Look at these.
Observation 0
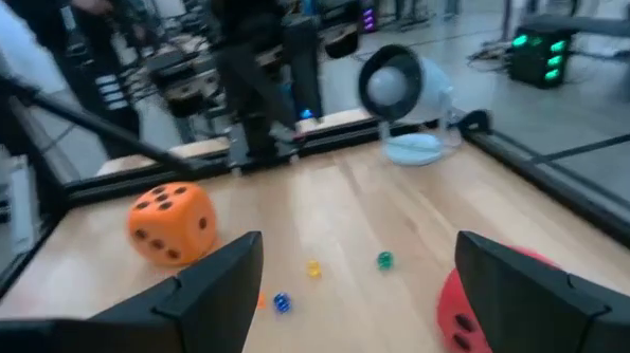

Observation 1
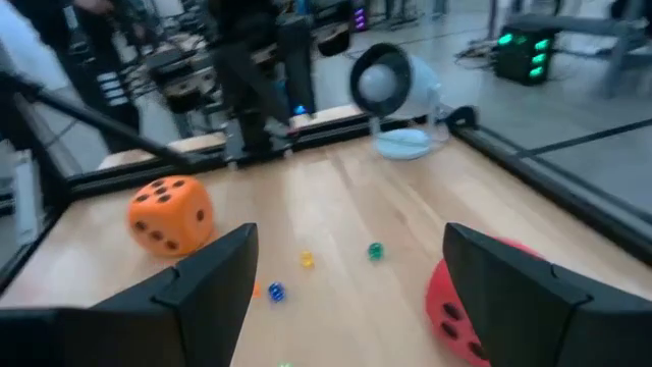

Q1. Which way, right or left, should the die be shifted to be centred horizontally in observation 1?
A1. Right

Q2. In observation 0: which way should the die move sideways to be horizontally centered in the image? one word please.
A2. Right

